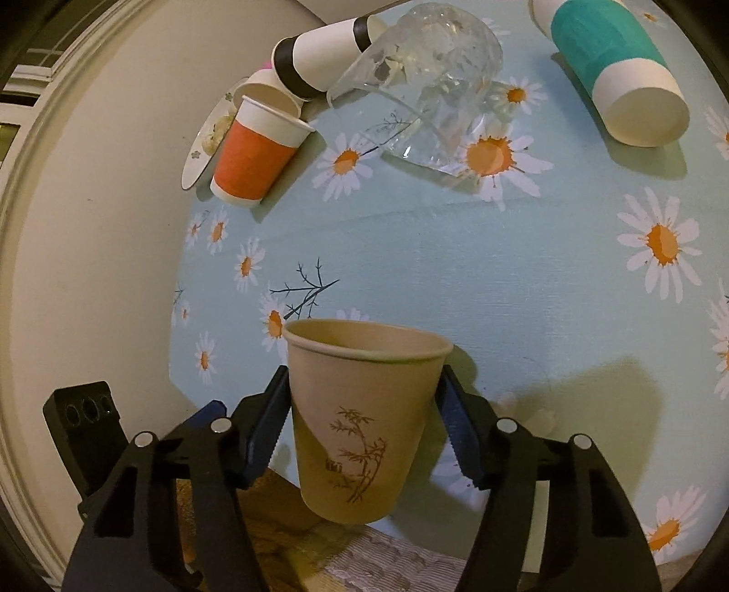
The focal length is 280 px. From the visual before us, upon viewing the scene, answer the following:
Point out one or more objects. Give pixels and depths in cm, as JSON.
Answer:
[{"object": "tan paper cup", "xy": [359, 423], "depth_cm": 8.7}]

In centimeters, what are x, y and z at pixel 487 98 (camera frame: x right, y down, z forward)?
(7.8, -12.6, 12.6)

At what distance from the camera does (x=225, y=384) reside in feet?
0.828

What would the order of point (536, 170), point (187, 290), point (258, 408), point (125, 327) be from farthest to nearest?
point (125, 327) → point (187, 290) → point (536, 170) → point (258, 408)

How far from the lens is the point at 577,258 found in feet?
0.317

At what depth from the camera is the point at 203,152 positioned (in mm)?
390

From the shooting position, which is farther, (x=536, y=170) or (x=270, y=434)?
(x=536, y=170)

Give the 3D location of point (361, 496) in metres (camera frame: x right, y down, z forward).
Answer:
(0.000, 0.079, 0.093)

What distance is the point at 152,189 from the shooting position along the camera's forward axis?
52.5 centimetres

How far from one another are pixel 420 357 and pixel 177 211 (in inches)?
29.92

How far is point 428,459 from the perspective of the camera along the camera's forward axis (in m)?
0.126

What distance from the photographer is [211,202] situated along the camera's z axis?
341 mm

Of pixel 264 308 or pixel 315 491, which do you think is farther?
pixel 264 308

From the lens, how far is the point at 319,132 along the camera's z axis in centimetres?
21.4

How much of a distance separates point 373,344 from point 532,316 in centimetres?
7.8

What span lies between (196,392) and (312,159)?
1.000 ft

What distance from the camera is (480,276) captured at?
125 millimetres

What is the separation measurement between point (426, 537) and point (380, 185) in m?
0.218
